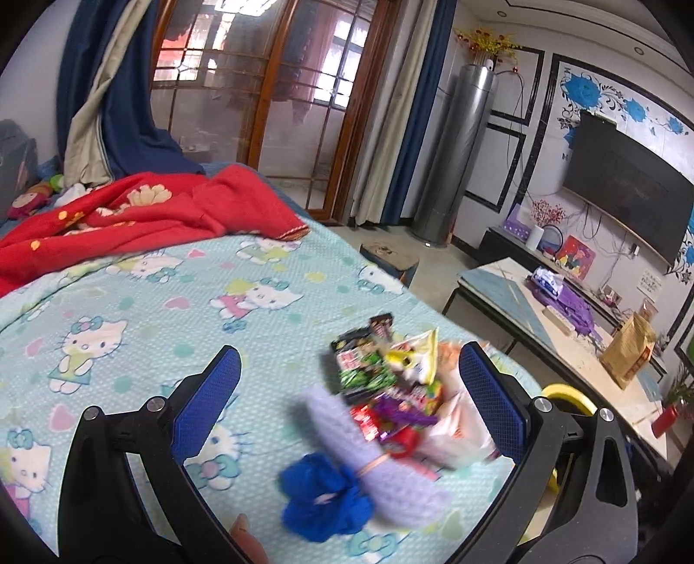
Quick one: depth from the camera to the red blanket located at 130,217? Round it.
14 inches
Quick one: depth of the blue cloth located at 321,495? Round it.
5 inches
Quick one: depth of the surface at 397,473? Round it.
6 inches
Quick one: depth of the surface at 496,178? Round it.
82 inches
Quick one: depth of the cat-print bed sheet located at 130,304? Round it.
10 inches
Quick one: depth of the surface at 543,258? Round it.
65 inches
